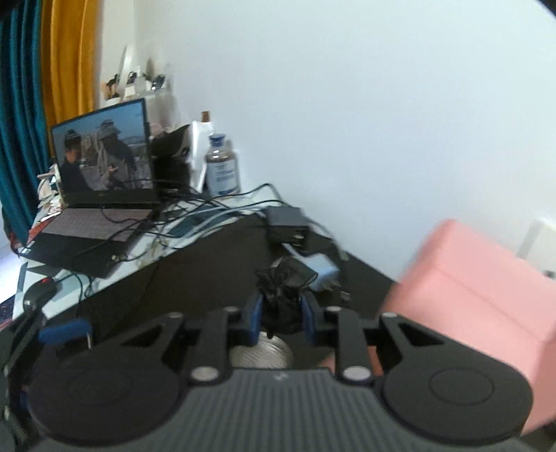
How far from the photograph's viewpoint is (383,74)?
0.238 m

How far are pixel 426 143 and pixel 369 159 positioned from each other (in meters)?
0.087

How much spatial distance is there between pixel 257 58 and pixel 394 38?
264 millimetres

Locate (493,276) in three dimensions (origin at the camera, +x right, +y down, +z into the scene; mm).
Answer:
(214, 40, 189)

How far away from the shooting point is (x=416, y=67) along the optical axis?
0.670 feet

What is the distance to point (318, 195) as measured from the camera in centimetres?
41.8

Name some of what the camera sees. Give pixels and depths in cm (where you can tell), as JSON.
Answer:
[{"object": "laptop", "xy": [94, 195], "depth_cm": 54.3}, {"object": "small black clip", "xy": [280, 289], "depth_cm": 13.6}, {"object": "strainer", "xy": [261, 353]}, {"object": "blue plug", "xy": [323, 273]}, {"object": "black adapter", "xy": [287, 219], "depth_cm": 38.2}, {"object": "pink box", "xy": [466, 296], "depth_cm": 20.6}]

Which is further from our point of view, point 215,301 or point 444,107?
point 215,301

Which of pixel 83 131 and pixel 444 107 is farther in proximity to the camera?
pixel 83 131

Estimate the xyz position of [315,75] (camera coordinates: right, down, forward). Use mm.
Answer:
(51, -230, 314)

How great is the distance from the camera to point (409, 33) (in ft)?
0.609

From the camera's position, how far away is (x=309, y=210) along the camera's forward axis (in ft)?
1.472

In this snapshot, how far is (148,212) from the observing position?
1.697 ft

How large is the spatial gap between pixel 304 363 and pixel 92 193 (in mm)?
646

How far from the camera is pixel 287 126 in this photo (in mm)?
404

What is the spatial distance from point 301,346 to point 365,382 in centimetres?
22.1

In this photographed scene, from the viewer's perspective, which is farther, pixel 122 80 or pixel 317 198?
pixel 122 80

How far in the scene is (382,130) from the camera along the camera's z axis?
27.7 cm
